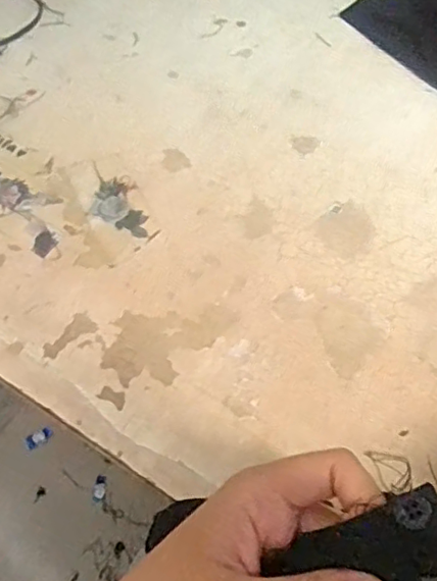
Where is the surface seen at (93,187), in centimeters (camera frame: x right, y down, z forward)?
(-9.7, -8.1, 46.0)

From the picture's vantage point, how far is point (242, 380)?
0.369 m

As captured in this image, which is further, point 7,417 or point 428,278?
point 7,417

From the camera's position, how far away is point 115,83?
0.525 metres

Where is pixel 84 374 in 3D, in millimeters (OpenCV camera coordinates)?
(-84, 53, 379)

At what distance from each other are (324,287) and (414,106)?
8.15 inches

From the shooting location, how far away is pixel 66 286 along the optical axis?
0.414 m

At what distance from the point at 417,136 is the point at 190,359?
272mm

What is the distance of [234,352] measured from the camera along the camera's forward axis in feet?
1.246

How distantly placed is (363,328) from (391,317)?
21mm

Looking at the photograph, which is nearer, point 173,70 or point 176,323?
point 176,323

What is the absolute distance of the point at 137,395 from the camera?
0.369 metres

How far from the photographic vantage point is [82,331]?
1.298 feet

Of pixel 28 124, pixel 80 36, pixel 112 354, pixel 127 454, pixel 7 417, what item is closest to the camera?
pixel 127 454

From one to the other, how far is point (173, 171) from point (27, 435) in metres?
0.843

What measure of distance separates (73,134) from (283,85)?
0.625 feet

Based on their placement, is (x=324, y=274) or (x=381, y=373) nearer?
(x=381, y=373)

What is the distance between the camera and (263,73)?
0.532m

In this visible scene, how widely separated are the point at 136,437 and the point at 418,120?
0.345 metres

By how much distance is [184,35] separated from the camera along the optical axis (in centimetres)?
56.1

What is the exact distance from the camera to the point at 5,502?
1.159 m

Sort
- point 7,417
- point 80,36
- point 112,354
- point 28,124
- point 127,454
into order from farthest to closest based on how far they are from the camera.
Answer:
point 7,417 → point 80,36 → point 28,124 → point 112,354 → point 127,454

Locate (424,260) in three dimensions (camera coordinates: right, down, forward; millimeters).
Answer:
(146, -21, 411)
